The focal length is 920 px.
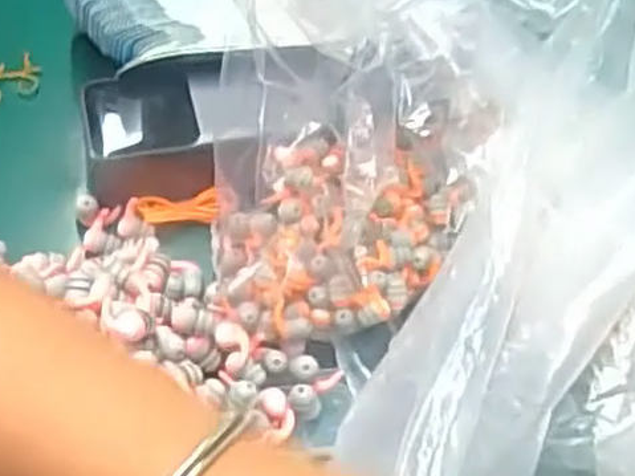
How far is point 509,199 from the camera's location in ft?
1.128

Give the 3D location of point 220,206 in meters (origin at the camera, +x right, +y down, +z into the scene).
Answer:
(-0.051, -0.017, 0.487)

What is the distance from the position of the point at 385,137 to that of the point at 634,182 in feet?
0.371

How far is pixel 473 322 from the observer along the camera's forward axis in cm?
31.7

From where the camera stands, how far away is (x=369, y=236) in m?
0.439

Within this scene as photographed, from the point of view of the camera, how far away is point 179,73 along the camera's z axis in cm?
47.1

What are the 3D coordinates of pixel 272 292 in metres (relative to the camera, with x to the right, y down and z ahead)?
(-0.021, 0.025, 0.428)

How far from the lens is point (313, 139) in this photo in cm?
46.0

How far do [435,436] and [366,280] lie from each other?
0.473ft

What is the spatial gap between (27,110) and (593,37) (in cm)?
30.2

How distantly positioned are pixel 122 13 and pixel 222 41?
0.055 metres

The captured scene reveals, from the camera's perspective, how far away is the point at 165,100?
0.478 metres

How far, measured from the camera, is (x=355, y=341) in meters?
0.433

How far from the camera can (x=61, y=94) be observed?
0.524m

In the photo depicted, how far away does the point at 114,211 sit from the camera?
469mm

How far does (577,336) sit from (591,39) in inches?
5.72

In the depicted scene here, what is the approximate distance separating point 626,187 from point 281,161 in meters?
0.155

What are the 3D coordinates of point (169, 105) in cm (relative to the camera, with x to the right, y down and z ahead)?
(-7.8, -7.0, 48.0)
